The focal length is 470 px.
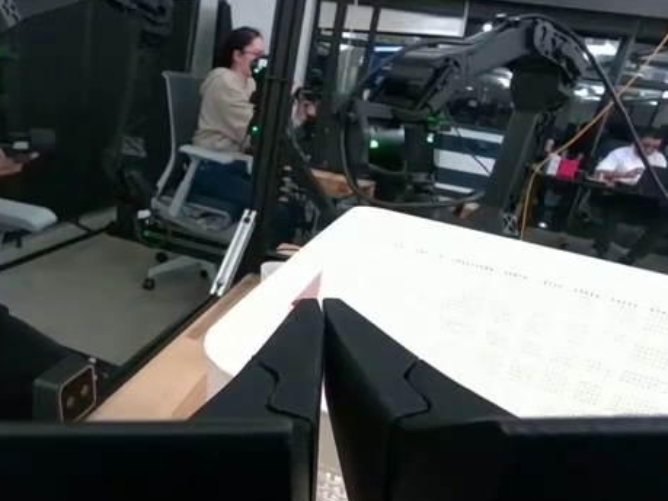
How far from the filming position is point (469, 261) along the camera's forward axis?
0.426 meters

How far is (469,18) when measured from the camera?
3672 millimetres

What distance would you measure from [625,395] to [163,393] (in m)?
0.405

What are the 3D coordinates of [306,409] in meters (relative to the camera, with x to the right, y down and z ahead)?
(-0.004, 0.020, 0.061)

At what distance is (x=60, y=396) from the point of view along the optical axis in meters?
0.367

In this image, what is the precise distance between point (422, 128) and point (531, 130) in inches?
9.18

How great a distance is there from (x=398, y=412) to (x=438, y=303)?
38.5 cm

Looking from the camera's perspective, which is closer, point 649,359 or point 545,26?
point 649,359

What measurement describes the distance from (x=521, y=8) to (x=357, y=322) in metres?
4.253

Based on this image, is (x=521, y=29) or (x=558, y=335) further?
(x=521, y=29)

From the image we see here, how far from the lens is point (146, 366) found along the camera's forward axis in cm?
49.8

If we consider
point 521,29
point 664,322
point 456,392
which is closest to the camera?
point 456,392

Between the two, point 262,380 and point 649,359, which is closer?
point 262,380

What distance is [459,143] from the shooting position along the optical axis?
1736mm

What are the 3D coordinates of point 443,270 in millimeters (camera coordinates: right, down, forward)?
(96, 17, 432)

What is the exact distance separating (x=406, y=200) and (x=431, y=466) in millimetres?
489

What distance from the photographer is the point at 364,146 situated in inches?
18.68

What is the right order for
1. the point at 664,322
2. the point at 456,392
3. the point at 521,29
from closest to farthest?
the point at 456,392 < the point at 664,322 < the point at 521,29

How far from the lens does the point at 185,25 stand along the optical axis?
10.994 feet

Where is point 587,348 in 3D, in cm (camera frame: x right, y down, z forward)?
(20.9, 8.2, 41.3)

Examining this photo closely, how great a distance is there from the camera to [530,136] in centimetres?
66.7

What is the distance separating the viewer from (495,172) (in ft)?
2.303

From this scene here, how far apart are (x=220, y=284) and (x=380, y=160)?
1.092 ft
